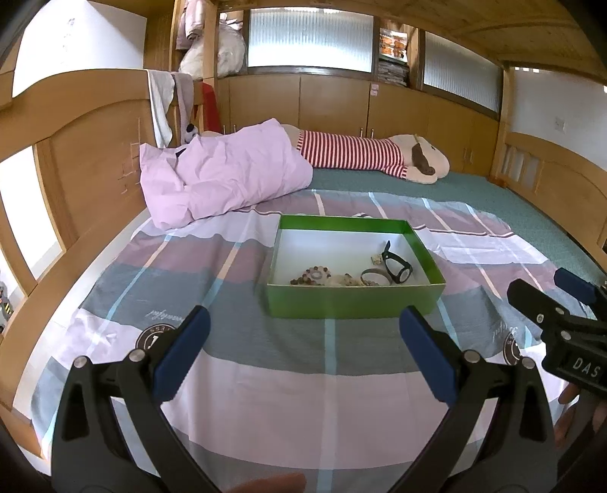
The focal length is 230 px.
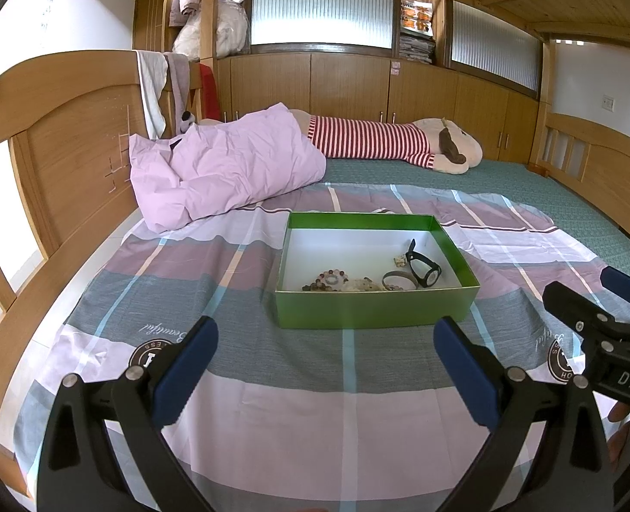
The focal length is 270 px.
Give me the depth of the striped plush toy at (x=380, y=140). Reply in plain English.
The striped plush toy at (x=380, y=140) has a depth from the camera of 99.1cm.
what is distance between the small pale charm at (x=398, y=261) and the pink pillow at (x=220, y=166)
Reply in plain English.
Straight-line distance, the small pale charm at (x=398, y=261) to the pink pillow at (x=220, y=166): 46.6cm.
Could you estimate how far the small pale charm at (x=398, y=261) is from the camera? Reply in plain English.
The small pale charm at (x=398, y=261) appears at a camera distance of 45.8cm.
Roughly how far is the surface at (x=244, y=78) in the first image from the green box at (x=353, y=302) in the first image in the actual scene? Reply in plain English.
In the real scene, the surface at (x=244, y=78) in the first image and the green box at (x=353, y=302) in the first image are separated by 122.5cm, point to point.
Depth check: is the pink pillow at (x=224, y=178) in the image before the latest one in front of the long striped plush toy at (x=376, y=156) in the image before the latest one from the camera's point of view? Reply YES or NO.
YES
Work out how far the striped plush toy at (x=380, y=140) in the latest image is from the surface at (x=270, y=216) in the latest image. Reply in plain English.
Between the striped plush toy at (x=380, y=140) in the latest image and the surface at (x=270, y=216) in the latest image, the distance is 65.2cm.
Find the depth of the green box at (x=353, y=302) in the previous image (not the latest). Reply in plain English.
The z-distance from the camera to the green box at (x=353, y=302) in the previous image (not the latest) is 32.2cm.
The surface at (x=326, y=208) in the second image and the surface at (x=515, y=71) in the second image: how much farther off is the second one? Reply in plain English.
The front-to-back separation from the surface at (x=326, y=208) in the second image back to the surface at (x=515, y=71) in the second image is 29.0cm.
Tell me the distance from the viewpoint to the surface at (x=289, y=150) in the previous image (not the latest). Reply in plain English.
The range from the camera to the surface at (x=289, y=150) in the previous image (not the latest) is 73.1cm.
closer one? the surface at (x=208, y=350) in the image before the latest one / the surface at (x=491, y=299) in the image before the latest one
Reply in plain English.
Looking at the surface at (x=208, y=350) in the image before the latest one and the surface at (x=491, y=299) in the image before the latest one, the camera sits closer to the surface at (x=208, y=350) in the image before the latest one.
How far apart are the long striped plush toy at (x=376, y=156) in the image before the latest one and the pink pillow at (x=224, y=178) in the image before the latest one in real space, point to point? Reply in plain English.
The direct distance between the long striped plush toy at (x=376, y=156) in the image before the latest one and the pink pillow at (x=224, y=178) in the image before the latest one works out to 73.0cm.
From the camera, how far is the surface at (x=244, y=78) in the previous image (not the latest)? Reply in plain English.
The estimated depth of the surface at (x=244, y=78) in the previous image (not the latest) from the camera is 99.2cm.
